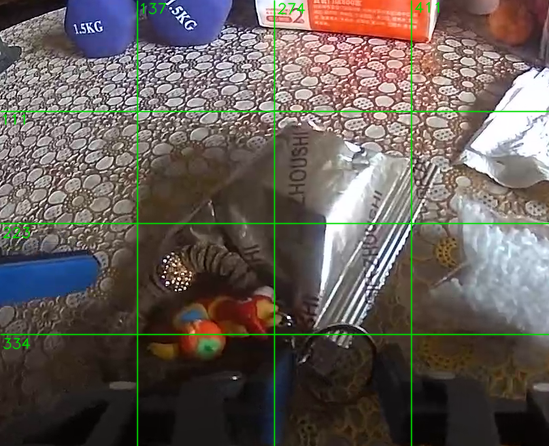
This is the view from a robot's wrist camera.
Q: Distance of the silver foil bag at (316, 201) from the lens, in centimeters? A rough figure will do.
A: 17 centimetres
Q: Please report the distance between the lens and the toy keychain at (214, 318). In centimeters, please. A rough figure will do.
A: 17 centimetres
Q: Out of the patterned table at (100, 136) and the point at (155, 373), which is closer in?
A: The point at (155, 373)
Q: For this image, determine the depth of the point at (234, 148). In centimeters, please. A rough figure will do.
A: 26 centimetres
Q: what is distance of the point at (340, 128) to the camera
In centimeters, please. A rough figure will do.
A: 26 centimetres
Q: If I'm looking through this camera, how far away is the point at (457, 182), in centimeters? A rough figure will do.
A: 22 centimetres
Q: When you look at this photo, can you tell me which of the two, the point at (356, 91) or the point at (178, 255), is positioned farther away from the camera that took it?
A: The point at (356, 91)
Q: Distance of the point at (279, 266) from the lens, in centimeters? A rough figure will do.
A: 17 centimetres
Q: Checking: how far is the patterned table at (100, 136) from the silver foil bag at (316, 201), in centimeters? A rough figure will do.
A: 18 centimetres
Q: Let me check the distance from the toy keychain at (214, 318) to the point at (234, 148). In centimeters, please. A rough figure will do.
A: 12 centimetres
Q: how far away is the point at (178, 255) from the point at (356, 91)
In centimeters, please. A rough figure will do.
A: 16 centimetres
